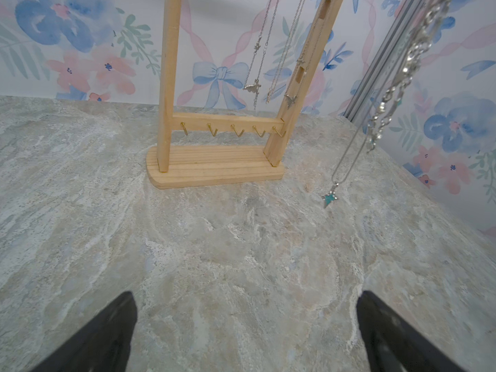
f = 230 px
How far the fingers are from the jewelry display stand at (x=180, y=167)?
30.8 cm
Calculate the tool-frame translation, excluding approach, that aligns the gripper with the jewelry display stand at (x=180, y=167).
11.0 cm left and 8.1 cm down
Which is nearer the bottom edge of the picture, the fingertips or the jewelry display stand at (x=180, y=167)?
the fingertips
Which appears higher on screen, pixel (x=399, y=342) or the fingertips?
the fingertips
